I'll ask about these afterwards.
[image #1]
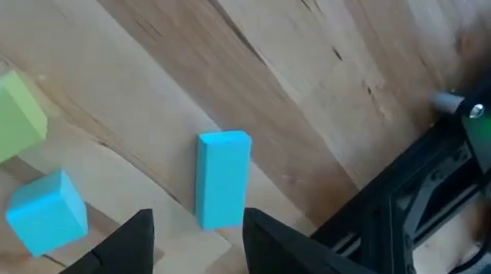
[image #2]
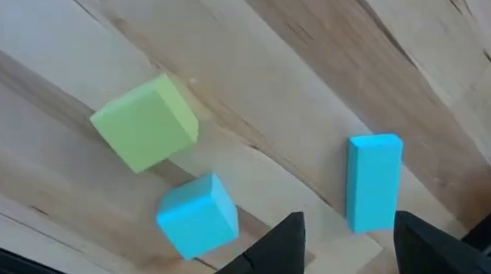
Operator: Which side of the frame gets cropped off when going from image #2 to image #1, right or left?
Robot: Left
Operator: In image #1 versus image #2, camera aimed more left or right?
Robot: Right
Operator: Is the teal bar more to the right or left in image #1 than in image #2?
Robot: Left
